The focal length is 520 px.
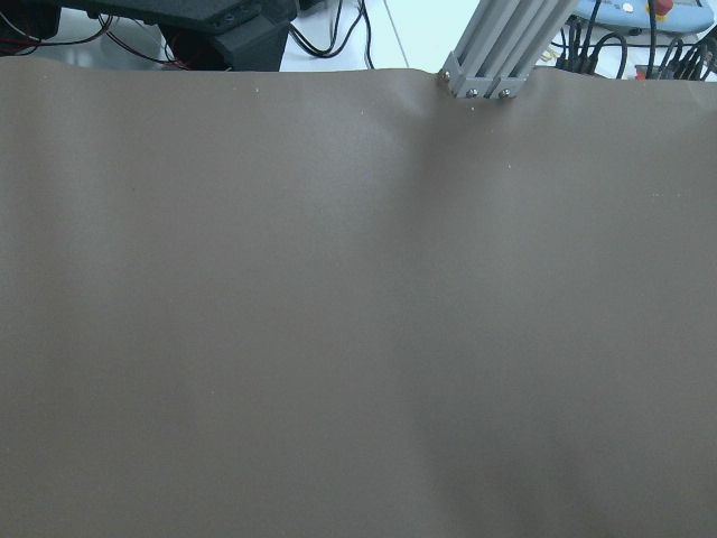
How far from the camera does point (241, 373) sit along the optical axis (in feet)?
1.004

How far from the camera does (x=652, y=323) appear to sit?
15.91 inches

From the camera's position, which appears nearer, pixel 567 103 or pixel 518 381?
pixel 518 381

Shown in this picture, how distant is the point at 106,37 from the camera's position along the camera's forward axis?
510mm

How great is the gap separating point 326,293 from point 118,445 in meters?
0.148

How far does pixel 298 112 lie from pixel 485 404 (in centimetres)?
25.2

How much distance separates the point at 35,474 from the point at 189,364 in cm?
9.0

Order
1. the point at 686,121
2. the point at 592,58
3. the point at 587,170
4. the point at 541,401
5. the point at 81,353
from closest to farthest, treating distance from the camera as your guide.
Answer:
the point at 81,353, the point at 541,401, the point at 587,170, the point at 686,121, the point at 592,58

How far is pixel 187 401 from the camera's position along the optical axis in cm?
29.2

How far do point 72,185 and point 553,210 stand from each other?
35.4cm

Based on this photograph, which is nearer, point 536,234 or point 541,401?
point 541,401

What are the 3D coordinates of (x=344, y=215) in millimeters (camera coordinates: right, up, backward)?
(-10, 40, -371)

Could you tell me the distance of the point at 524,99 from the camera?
0.474 m

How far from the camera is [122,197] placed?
13.10 inches

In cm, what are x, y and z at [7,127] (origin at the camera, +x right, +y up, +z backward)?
(-22.5, 9.3, -33.2)

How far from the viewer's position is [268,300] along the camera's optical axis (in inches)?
12.97

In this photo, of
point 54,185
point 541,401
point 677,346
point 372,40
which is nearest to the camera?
point 54,185

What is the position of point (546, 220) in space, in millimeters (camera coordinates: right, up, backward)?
(151, 42, -420)

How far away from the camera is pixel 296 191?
1.211 ft

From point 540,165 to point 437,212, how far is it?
0.117 metres

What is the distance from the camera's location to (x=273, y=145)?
38.1 cm

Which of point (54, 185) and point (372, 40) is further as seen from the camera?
point (372, 40)

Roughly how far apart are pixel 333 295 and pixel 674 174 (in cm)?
36.0
